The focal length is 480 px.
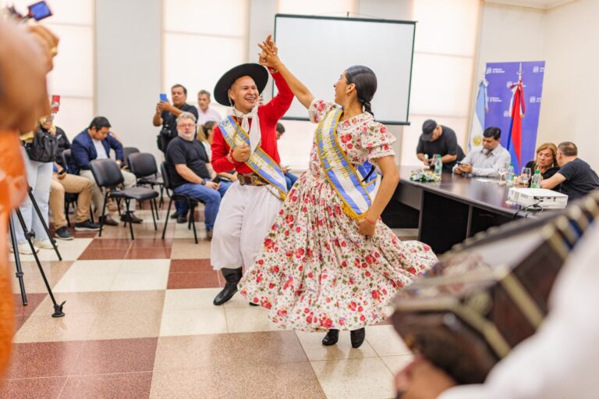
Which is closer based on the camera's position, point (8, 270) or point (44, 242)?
point (8, 270)

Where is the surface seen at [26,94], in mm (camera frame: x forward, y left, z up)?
(733, 419, 162)

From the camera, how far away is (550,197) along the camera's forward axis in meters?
3.16

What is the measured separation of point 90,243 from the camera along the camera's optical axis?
452cm

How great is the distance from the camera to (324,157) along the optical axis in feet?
7.72

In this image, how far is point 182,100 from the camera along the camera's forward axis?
19.9 feet

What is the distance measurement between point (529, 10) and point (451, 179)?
4850 millimetres

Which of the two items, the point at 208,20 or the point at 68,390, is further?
the point at 208,20

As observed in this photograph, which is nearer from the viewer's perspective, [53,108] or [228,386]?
[228,386]

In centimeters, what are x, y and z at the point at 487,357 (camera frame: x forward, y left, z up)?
(57, -22, -19)

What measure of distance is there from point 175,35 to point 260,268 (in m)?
5.55

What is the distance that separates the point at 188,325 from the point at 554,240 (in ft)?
8.31

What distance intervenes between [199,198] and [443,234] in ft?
7.95

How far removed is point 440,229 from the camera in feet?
15.1

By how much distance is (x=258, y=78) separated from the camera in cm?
299

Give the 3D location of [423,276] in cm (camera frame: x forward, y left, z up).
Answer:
(71, -19, -12)

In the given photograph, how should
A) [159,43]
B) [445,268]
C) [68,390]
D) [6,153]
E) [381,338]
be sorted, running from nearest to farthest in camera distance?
[445,268] < [6,153] < [68,390] < [381,338] < [159,43]

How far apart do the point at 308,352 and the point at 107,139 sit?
4186 millimetres

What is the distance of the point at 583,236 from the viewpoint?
0.57 meters

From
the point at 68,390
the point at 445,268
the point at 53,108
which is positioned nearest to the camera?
the point at 445,268

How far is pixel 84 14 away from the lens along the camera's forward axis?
6.67 meters

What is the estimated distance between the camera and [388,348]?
258 cm

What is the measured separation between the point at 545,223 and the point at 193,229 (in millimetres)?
4478
